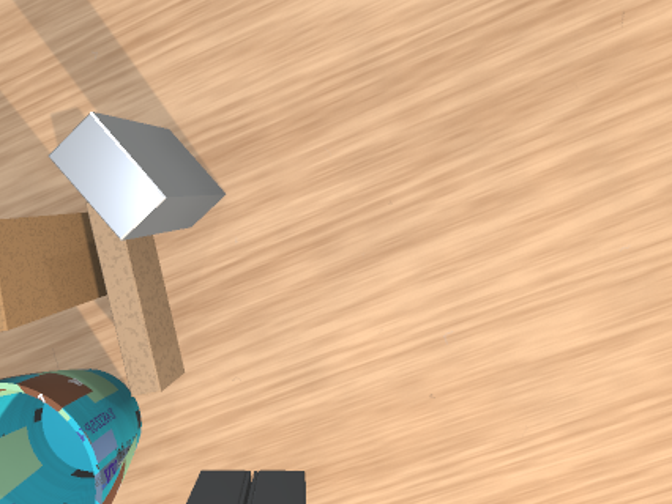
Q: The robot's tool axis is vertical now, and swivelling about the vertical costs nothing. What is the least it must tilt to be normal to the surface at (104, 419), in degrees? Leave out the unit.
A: 78
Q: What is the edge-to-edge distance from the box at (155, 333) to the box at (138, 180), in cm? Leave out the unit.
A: 0.8
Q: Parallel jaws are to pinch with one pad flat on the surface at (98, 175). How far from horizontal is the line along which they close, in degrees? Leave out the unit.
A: 90
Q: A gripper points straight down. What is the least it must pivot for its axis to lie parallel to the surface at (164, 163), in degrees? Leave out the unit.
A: 0
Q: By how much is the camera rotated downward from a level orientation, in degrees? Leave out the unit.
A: 79
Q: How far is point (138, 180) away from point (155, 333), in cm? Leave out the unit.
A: 9.8
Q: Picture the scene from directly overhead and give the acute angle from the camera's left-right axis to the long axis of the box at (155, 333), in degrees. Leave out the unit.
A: 78
